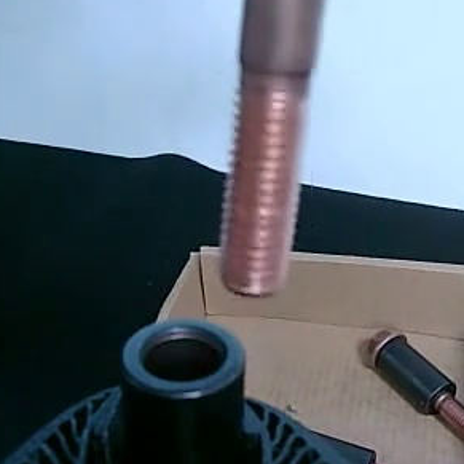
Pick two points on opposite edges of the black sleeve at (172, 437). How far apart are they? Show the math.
Physical size ≈ 2.0 cm
Edge pixels: (123, 436), (243, 440)
Size in pixels = √((243 − 123)² + (440 − 436)²) = 120 px
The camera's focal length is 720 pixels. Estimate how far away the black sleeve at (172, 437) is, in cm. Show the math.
Distance from the camera = focal length × physical size ÷ size in pixels = 720 × 2.0 ÷ 120 = 12.0 cm
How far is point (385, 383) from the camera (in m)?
0.333
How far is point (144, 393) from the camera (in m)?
0.111
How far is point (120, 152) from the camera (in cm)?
52.5
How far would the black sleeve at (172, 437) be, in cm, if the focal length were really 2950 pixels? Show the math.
Distance from the camera = focal length × physical size ÷ size in pixels = 2950 × 2.0 ÷ 120 = 49.2 cm
